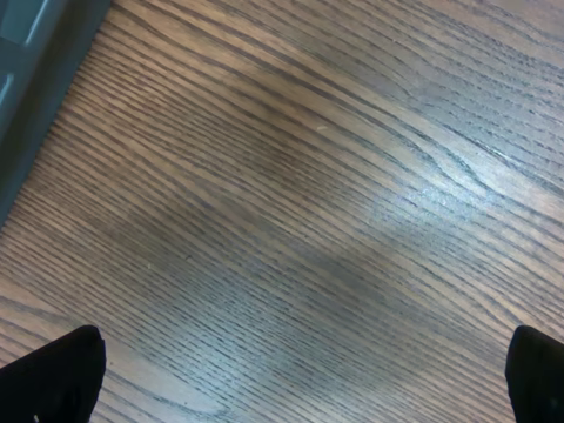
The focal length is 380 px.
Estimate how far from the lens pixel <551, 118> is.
approx. 6.0in
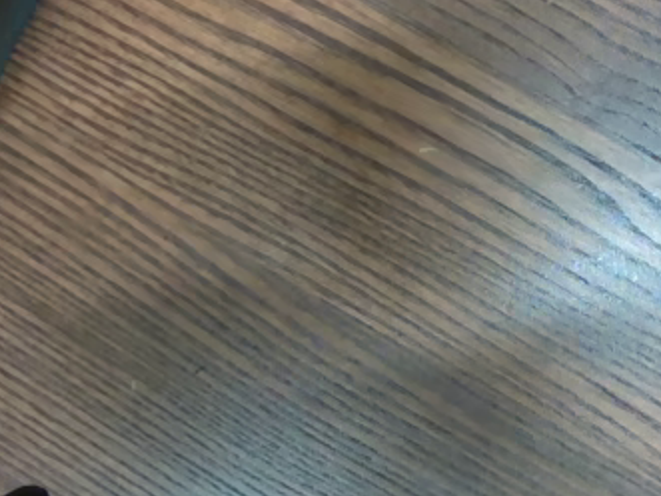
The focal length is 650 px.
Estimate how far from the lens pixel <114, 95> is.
approx. 7.2in
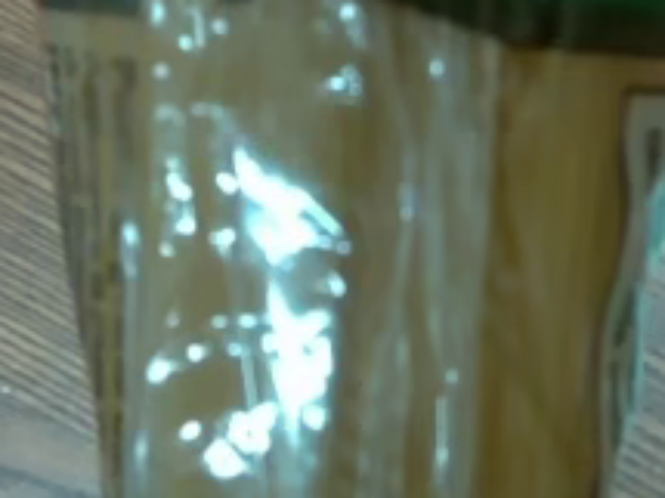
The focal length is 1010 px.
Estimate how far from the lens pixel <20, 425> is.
approx. 11.5in
